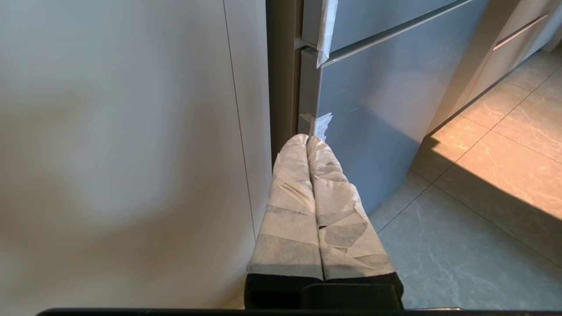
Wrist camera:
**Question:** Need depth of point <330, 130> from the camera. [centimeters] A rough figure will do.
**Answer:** about 54 cm

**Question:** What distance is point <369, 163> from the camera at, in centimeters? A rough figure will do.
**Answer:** about 77 cm

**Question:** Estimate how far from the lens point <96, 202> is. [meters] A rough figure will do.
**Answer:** about 0.40 m

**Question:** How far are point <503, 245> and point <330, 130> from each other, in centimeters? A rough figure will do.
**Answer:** about 96 cm

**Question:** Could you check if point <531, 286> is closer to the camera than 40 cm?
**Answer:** nope

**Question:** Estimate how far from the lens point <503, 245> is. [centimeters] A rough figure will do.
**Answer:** about 105 cm

